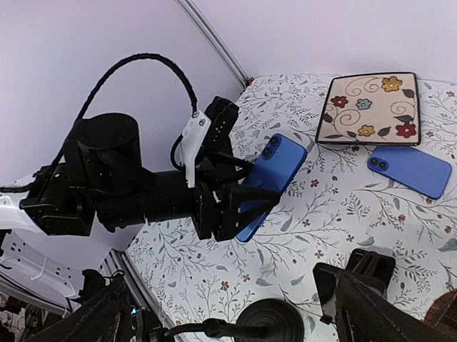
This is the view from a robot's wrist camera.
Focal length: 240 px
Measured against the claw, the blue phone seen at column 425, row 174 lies right.
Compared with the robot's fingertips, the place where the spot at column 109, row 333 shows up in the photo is lower.
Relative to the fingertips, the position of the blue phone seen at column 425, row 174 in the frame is higher.
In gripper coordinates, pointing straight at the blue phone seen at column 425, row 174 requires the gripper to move down.
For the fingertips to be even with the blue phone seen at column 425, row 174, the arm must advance 20.4cm.
